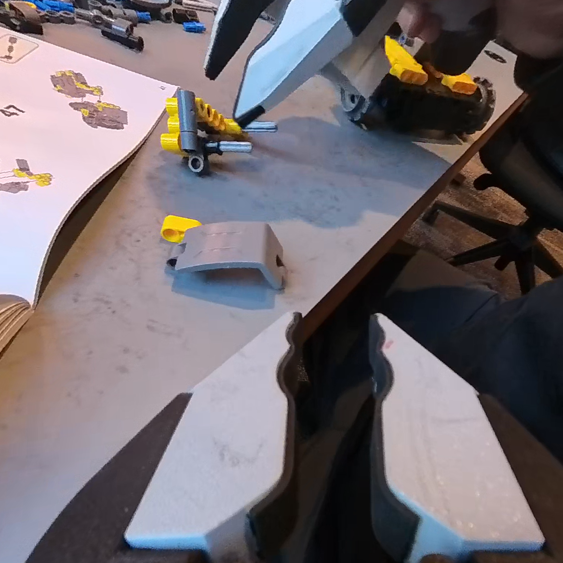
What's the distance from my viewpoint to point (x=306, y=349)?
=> That's 200 mm.
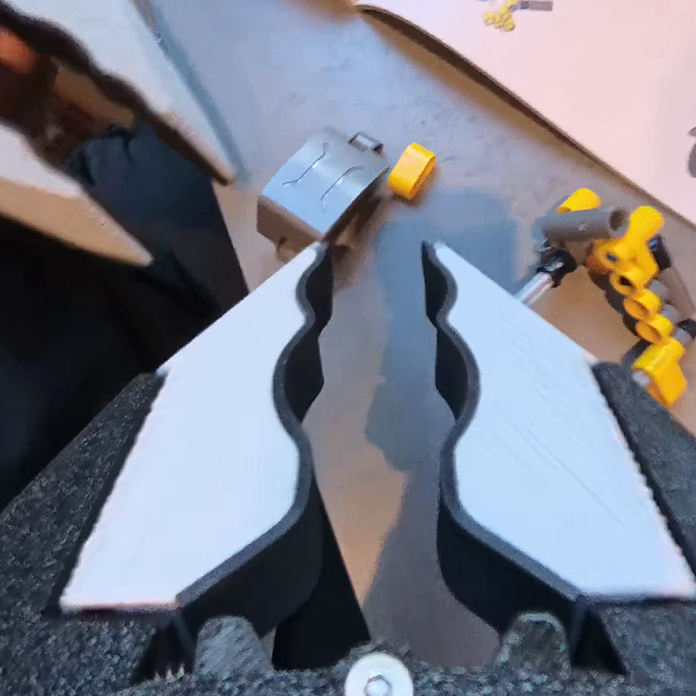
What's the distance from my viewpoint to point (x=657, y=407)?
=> That's 86 mm.
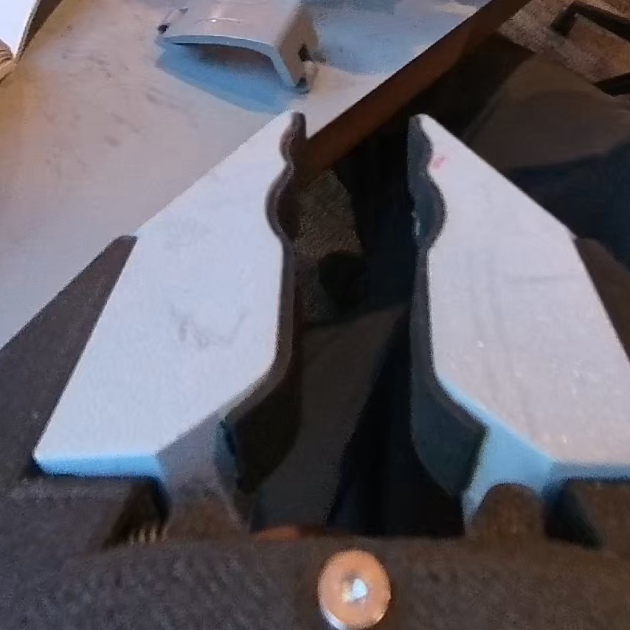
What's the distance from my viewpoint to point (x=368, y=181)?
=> That's 415 mm.
